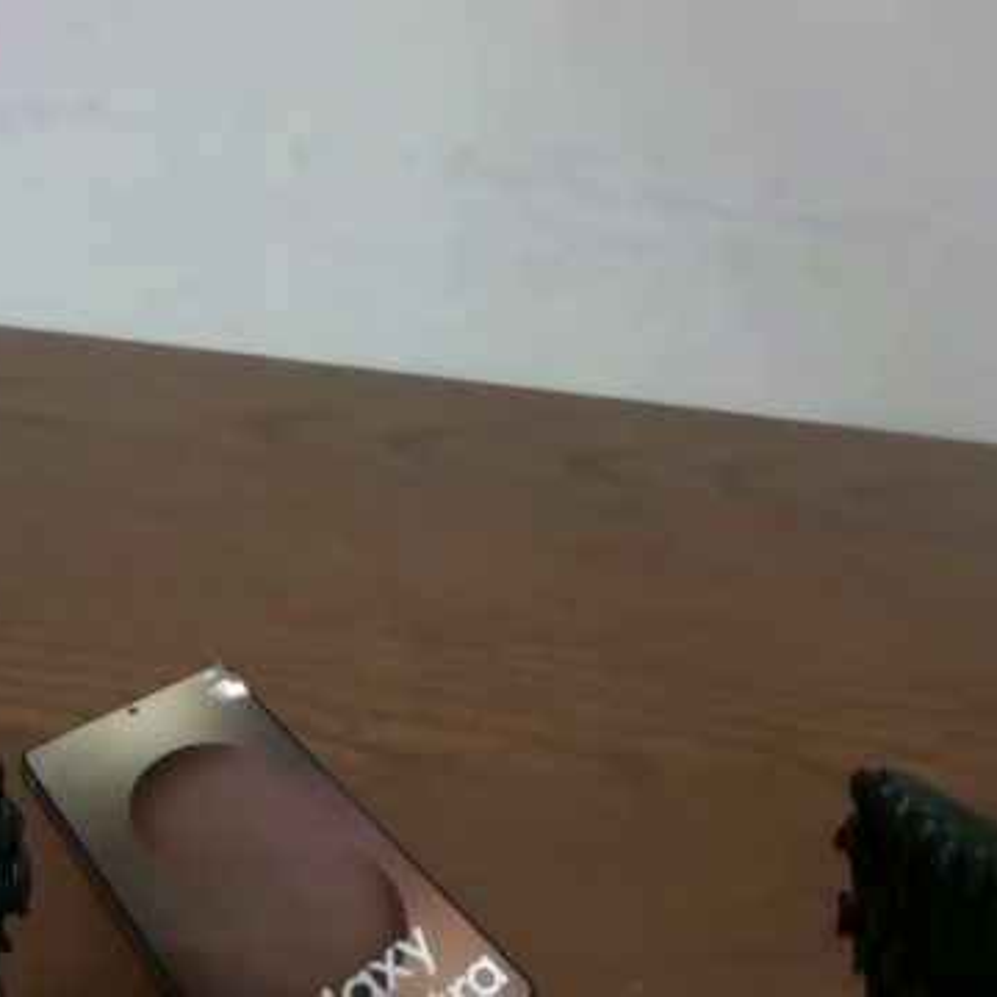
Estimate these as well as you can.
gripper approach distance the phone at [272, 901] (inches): 4
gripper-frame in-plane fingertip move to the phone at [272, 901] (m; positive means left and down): [0.05, 0.15]
